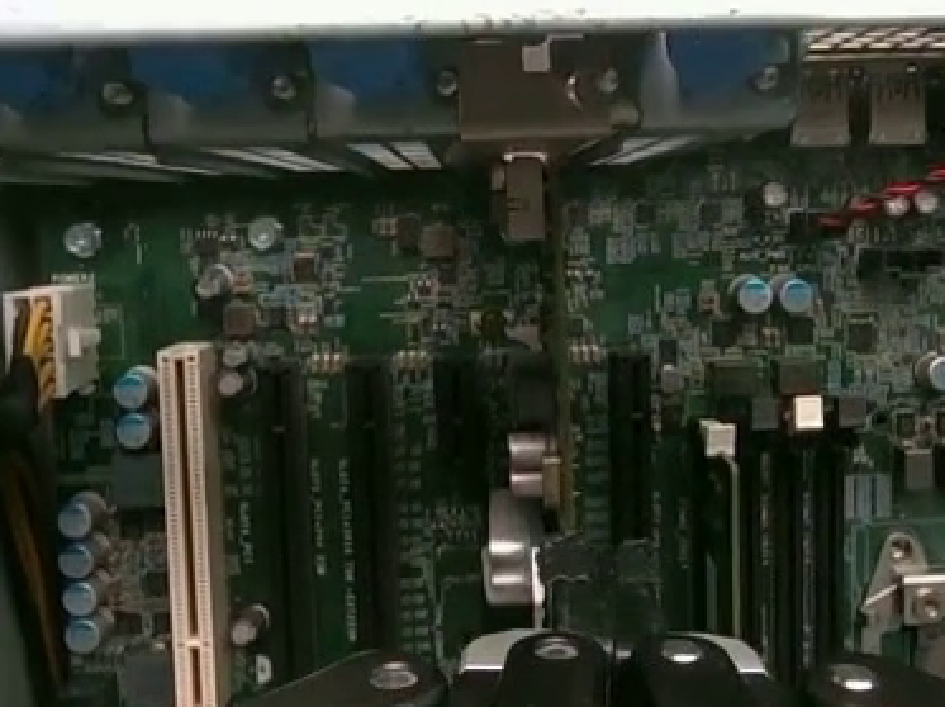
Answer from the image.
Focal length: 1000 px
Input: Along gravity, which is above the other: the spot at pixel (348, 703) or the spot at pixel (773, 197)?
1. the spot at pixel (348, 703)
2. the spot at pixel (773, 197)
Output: 1
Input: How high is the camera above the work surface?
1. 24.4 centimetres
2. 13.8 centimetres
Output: 1
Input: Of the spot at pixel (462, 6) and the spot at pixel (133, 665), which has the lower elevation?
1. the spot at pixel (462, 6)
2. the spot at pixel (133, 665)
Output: 2
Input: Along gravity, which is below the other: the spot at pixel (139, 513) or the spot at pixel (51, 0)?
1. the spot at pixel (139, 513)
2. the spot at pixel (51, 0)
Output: 1
